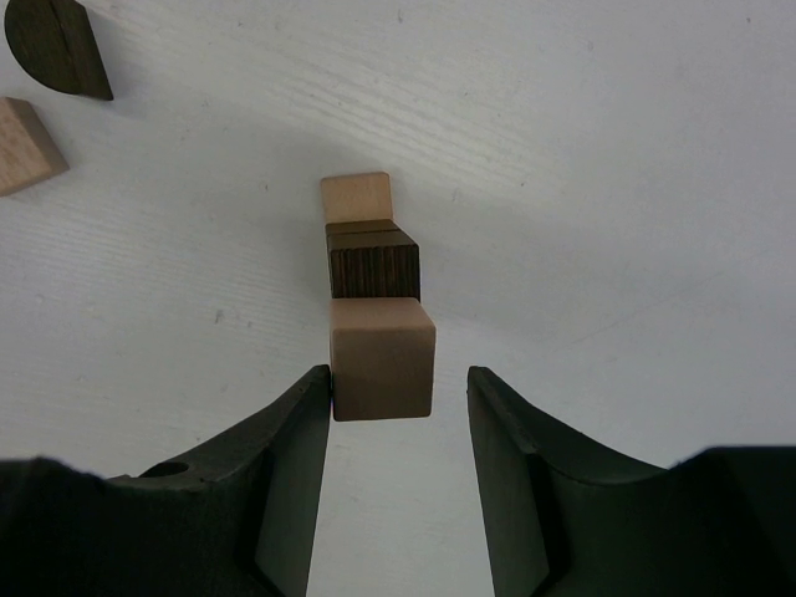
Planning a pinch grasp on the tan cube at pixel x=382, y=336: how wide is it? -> My estimate is 2.9 cm.
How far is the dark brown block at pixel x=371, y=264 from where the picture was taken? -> I'd say 16.1 cm.
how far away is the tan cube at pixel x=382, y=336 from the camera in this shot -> About 13.7 cm.
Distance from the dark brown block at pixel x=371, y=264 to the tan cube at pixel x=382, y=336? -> Just about 3.4 cm.
